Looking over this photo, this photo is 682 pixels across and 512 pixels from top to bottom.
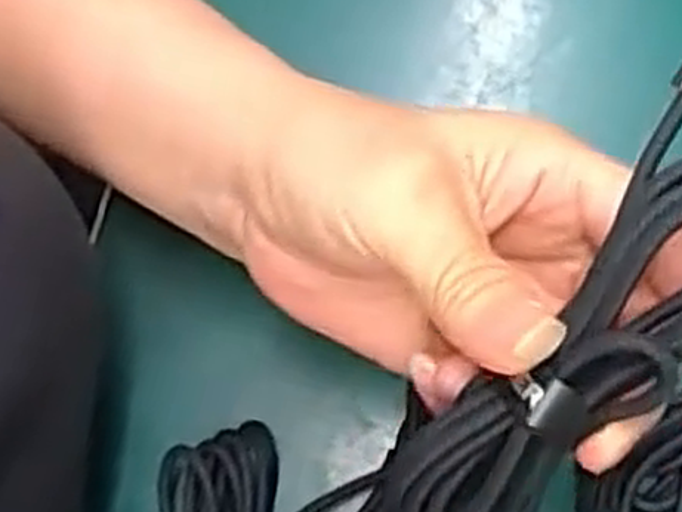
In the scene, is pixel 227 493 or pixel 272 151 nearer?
pixel 272 151

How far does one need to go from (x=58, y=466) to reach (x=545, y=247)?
0.507 ft

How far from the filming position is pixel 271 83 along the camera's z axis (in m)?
0.310

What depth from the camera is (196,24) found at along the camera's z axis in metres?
0.336

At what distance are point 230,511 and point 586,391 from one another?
0.565ft

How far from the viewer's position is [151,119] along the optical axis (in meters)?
0.324

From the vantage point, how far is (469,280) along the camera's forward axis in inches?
9.92

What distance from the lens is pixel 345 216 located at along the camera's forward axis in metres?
0.266

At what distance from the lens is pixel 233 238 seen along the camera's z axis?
0.315 m

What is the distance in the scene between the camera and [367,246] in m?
0.265

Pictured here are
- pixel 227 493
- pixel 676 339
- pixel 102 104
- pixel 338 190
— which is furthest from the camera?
pixel 227 493

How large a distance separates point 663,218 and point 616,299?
20 mm

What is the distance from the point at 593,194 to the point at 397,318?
6.0cm

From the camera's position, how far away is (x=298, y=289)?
30.1 cm

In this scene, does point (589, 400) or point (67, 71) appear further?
point (67, 71)

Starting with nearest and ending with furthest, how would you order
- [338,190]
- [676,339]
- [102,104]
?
[676,339], [338,190], [102,104]

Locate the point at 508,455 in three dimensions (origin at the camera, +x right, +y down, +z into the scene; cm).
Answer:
(3.7, 4.4, 25.3)

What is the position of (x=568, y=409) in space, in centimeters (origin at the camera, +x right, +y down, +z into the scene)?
(4.8, 3.3, 24.4)

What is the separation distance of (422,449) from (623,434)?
0.045 metres

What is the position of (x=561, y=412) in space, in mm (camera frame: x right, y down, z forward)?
(47, 33, 244)

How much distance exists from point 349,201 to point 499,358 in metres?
0.050

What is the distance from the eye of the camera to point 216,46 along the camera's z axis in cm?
32.8

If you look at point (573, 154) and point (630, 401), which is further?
point (573, 154)
